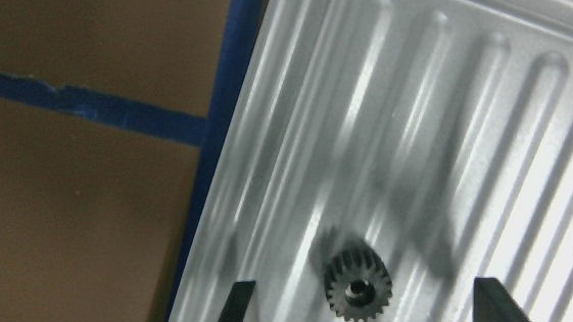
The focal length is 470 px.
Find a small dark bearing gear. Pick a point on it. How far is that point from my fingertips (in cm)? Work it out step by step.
Where the fingertips would meet: at (363, 301), depth ≈ 16.0 cm
Small dark bearing gear: at (357, 279), depth ≈ 15.1 cm
Ahead = object depth - fingertip depth = 15.1 - 16.0 = -0.9 cm
Right of the fingertips ≈ -0.3 cm
Down from the fingertips ≈ -1.0 cm
Total distance = sqrt(ahead^2 + right^2 + down^2) = sqrt((-0.9)^2 + (-0.3)^2 + (-1.0)^2) = 1.4 cm
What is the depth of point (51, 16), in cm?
14.9
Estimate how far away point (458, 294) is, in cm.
16.4
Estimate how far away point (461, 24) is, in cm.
14.9
